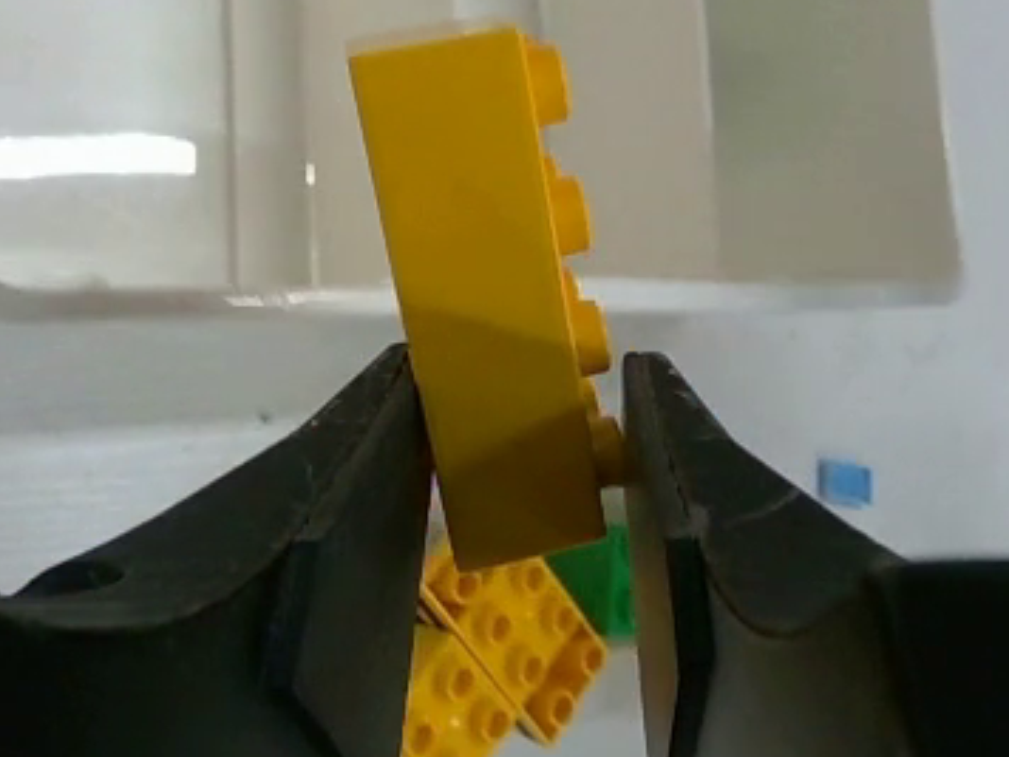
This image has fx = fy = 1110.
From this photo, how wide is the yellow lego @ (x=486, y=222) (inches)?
0.8

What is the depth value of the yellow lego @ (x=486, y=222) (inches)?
5.0

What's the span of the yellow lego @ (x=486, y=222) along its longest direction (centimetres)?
6.4

